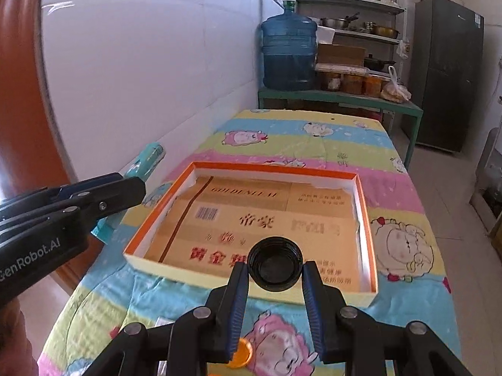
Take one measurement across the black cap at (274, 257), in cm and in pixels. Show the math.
Real span ~ 3.1 cm
Opposite edges: (270, 237), (281, 291)
Span in the image = sqrt((281 - 270)**2 + (291 - 237)**2) = 55 px
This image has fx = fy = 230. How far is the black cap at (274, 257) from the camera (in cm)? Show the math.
Distance = focal length * real span / span in the image = 230 * 3.1 / 55 = 13.0 cm
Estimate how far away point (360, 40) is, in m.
1.697
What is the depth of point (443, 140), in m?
1.716
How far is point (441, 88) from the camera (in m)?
1.431
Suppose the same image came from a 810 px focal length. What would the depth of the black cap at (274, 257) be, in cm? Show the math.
Distance = focal length * real span / span in the image = 810 * 3.1 / 55 = 45.7 cm
